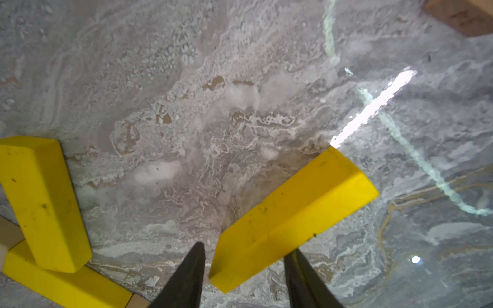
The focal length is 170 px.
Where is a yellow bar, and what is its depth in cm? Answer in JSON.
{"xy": [293, 213], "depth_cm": 7.6}
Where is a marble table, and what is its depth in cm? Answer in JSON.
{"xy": [213, 93], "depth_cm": 9.0}
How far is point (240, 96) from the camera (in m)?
0.09
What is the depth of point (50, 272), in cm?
12.8
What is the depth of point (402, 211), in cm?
10.1
